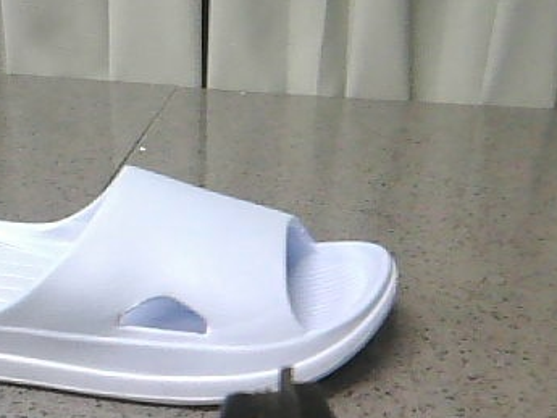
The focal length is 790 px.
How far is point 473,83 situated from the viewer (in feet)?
2.406

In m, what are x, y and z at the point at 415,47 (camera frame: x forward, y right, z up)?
(0.728, 0.124, 0.146)

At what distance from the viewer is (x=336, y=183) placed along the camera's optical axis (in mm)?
520

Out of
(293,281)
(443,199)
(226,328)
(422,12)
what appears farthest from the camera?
(422,12)

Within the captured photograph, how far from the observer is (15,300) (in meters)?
0.274

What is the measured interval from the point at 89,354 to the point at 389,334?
129 mm

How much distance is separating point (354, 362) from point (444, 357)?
0.038 m

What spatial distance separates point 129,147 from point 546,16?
38.5cm

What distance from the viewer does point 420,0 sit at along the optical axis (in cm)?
71.2

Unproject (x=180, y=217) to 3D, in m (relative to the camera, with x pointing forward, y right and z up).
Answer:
(0.307, -0.038, -0.003)

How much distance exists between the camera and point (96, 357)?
277 mm

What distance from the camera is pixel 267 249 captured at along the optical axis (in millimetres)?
306

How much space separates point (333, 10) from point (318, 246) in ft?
1.330

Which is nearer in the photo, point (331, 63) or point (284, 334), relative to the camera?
point (284, 334)

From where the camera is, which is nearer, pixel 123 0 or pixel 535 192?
pixel 535 192

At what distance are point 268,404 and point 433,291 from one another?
0.283 meters

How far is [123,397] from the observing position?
28.0 cm

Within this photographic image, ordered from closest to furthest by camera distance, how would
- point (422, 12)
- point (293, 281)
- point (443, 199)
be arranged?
point (293, 281) < point (443, 199) < point (422, 12)

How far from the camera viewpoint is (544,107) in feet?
2.427

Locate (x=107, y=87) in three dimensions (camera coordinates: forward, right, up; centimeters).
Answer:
(72.6, -15.6, 11.0)

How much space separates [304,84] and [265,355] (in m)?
0.491

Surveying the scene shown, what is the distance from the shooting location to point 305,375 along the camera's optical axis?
282mm

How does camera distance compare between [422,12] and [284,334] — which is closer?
[284,334]
